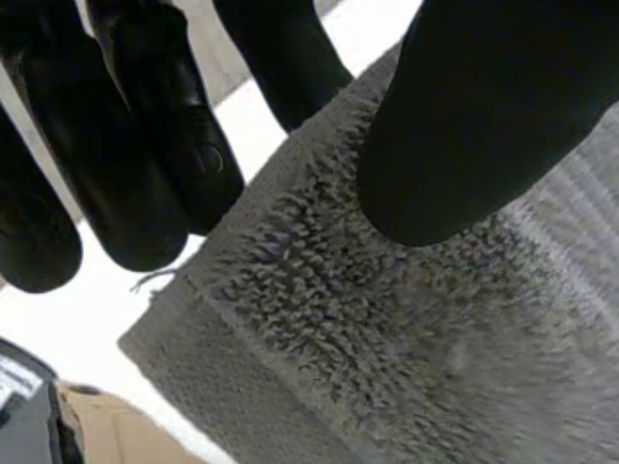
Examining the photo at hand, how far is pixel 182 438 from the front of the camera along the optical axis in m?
0.398

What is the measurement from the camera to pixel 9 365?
0.452m

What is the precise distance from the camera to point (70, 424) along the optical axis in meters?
0.360

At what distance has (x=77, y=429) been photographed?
35.2 centimetres

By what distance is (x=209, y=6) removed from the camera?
0.716 meters

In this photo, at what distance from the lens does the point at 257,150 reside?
0.637m

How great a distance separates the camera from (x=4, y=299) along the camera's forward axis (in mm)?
658
